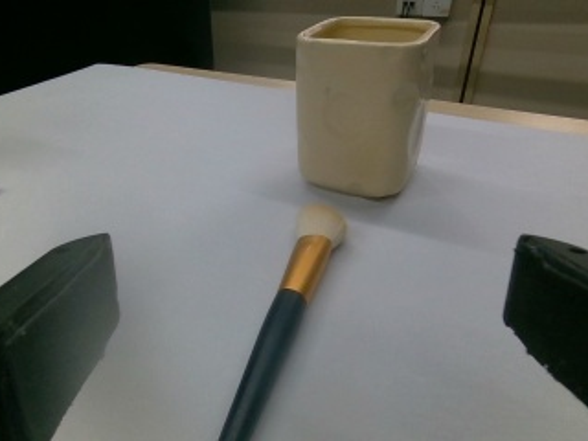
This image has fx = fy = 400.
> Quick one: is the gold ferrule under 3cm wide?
yes
